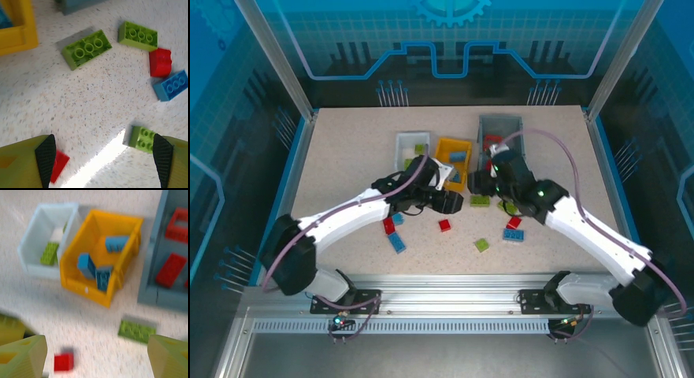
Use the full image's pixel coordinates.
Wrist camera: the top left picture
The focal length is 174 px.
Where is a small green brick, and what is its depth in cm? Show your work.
Pixel: (143, 137)
Edge pixels: (140, 149), (145, 128)
Size in the image = sqrt((145 - 140)^2 + (149 - 128)^2) = 22 px
True size: about 3.1 cm
Depth = focal length * true size / size in the image = 174 * 3.1 / 22 = 24.5 cm
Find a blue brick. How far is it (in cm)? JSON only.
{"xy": [172, 84], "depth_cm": 28.7}
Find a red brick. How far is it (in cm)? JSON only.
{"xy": [160, 62], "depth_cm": 28.6}
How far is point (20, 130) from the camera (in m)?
0.20
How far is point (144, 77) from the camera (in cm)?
29.2
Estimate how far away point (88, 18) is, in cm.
26.8
